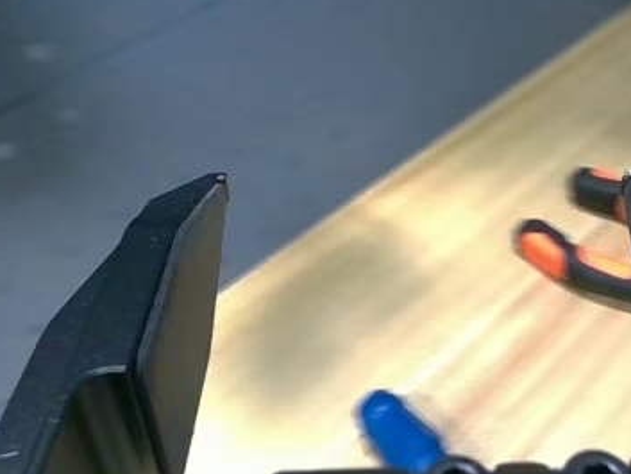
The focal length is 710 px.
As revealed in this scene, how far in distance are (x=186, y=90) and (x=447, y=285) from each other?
14.2cm

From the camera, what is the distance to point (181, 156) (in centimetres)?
28.6

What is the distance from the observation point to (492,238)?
0.33 meters

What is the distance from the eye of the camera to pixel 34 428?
0.08m

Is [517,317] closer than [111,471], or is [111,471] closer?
[111,471]

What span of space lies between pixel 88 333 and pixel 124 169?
0.20m

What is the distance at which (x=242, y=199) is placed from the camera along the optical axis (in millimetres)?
317

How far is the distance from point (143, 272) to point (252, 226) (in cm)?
23.3

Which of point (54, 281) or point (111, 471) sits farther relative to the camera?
point (54, 281)

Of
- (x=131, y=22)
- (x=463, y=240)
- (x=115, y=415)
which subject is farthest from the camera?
(x=463, y=240)

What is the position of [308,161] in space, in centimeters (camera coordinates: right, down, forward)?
(-0.3, -3.5, 33.0)

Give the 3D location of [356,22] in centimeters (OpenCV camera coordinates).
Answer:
(1.8, -9.5, 30.5)

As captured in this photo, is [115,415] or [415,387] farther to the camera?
[415,387]

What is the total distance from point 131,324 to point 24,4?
0.17m

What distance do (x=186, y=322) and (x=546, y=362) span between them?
0.704 ft

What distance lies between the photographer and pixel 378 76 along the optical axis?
32.9cm

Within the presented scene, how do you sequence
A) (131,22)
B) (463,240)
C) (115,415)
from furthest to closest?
1. (463,240)
2. (131,22)
3. (115,415)

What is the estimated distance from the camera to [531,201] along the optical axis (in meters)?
0.34

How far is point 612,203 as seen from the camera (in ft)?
1.04

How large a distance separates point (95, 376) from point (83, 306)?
0.01 m

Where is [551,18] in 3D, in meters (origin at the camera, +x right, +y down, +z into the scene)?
(0.138, -0.128, 0.393)

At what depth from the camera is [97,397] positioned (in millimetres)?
83

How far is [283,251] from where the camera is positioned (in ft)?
1.16
